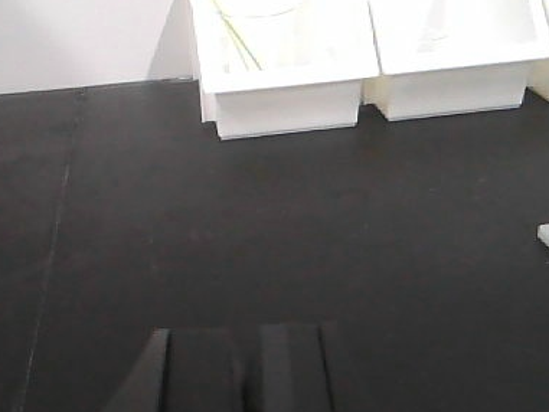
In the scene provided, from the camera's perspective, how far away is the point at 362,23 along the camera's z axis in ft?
2.07

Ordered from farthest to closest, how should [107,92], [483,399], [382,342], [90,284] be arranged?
[107,92]
[90,284]
[382,342]
[483,399]

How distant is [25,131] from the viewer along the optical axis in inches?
27.14

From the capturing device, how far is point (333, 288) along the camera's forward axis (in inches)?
17.07

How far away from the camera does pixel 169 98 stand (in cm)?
75.9

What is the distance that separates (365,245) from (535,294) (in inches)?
4.28

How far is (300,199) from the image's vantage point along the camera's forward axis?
538mm

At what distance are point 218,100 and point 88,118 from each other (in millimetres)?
169

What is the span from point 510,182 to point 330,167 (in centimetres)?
13.8

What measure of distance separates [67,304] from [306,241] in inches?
6.40

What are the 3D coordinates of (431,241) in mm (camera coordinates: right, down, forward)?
(104, 23, 477)

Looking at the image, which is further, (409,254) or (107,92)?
(107,92)

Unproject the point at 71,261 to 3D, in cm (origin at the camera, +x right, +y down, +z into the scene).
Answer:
(-13.8, 3.8, 47.3)

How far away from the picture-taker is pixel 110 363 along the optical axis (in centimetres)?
38.0

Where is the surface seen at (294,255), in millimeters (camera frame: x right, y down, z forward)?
(13, 33, 467)

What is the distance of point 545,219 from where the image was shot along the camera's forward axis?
497 mm

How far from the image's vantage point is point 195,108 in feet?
2.38

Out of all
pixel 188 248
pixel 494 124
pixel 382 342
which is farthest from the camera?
pixel 494 124

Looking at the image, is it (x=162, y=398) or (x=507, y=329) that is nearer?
(x=162, y=398)

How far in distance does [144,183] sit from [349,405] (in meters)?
0.50

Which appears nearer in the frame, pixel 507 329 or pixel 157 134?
pixel 507 329

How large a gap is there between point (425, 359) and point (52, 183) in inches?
13.74

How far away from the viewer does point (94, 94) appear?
782 millimetres
